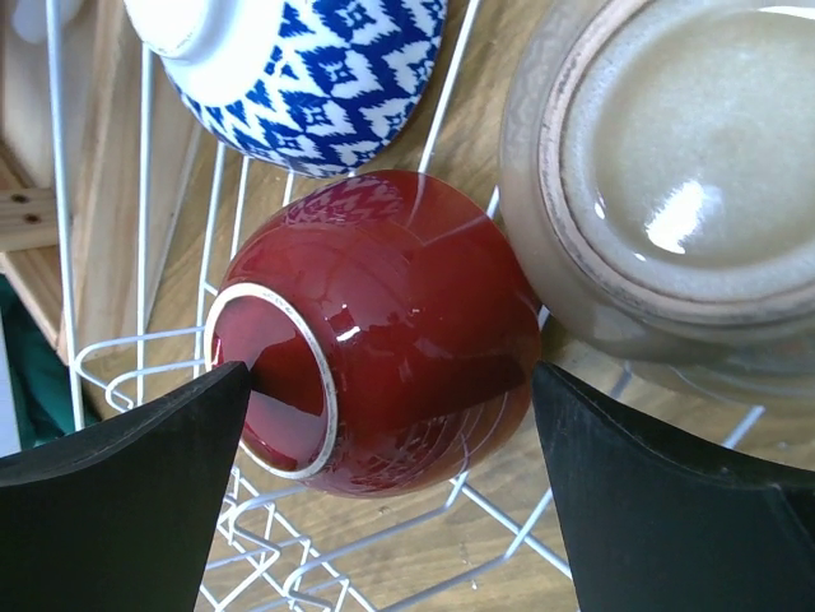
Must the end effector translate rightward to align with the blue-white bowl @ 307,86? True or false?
false
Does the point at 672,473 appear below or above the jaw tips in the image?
In the image, the point at 672,473 is below the jaw tips.
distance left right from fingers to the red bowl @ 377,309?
0.2 centimetres left to line up with the red bowl @ 377,309.
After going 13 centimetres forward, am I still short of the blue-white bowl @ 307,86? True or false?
false
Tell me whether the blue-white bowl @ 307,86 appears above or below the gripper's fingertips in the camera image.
In the camera image, the blue-white bowl @ 307,86 is above the gripper's fingertips.
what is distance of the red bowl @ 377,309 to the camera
Close to 12.6 centimetres.
